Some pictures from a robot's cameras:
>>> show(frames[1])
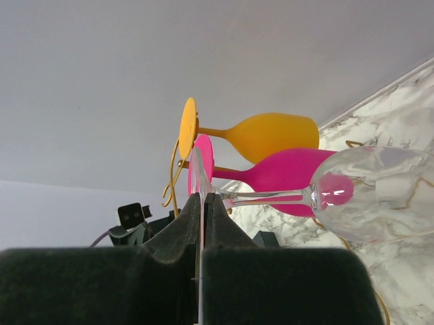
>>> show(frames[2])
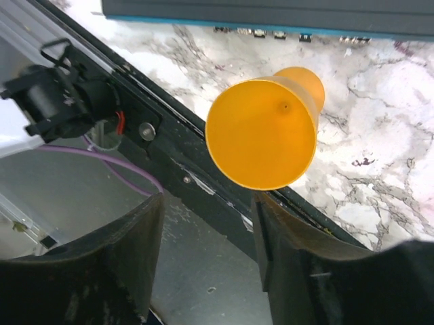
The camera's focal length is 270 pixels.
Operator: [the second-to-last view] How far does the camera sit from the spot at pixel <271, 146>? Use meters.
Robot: Around 0.327 m.
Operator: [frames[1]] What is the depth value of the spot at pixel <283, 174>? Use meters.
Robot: Around 0.269 m.
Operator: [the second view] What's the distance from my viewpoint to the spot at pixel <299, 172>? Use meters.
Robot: Around 0.192 m.
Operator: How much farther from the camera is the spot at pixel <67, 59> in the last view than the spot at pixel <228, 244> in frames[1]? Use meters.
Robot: 0.349 m.
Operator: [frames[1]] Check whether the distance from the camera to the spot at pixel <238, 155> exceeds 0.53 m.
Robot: Yes.
